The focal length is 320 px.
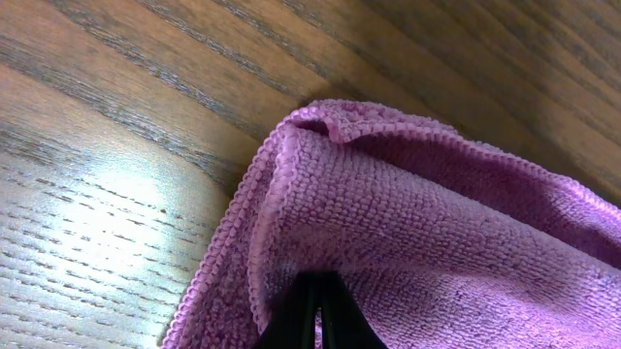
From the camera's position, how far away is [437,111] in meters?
0.095

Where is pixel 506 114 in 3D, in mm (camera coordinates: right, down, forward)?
(61, -19, 99)

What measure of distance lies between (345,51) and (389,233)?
1.99 inches

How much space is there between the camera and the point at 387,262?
8.9 cm

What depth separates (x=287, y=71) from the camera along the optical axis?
8.5 cm

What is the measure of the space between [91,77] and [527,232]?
12.7cm

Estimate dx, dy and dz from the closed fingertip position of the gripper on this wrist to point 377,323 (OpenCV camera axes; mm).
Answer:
(22, 13, 3)

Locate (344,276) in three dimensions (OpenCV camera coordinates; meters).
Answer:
(0.009, 0.029, 0.090)

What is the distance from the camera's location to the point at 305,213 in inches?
3.03

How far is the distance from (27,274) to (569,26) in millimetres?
173

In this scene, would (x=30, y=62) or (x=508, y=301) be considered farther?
(x=508, y=301)

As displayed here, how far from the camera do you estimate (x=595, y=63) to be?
10.1cm

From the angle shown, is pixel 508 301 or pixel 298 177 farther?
pixel 508 301

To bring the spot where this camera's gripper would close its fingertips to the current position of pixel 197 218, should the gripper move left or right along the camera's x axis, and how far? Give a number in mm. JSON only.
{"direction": "left", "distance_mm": 32}

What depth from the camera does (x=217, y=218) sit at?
0.091 m

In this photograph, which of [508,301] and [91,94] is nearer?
[91,94]

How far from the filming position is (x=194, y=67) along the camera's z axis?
0.081 metres

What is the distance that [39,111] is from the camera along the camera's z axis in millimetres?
77

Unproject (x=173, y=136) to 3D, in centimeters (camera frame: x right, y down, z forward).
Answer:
(-3.7, -1.0, 8.4)

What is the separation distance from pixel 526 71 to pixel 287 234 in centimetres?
8.9

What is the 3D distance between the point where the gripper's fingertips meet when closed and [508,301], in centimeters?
6.6

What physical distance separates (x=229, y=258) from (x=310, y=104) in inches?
1.88

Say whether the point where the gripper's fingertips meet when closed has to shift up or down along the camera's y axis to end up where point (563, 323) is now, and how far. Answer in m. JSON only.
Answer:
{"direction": "down", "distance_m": 0.019}

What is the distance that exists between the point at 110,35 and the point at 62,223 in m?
0.051

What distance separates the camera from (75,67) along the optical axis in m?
0.076
